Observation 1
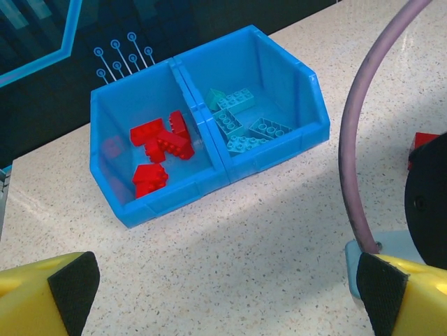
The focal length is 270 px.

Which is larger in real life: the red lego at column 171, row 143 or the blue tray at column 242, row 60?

The blue tray

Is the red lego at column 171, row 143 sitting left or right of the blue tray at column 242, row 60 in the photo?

Left

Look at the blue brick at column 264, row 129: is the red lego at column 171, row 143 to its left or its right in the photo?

Left

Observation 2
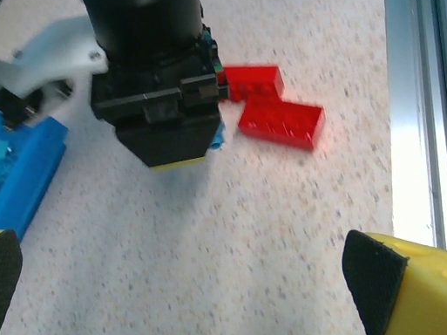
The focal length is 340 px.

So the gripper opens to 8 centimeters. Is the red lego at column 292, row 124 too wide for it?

No

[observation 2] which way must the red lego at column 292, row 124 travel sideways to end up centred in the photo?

Left

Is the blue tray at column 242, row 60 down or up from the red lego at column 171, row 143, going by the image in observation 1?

Up

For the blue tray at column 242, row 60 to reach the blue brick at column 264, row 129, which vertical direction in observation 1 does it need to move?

Down

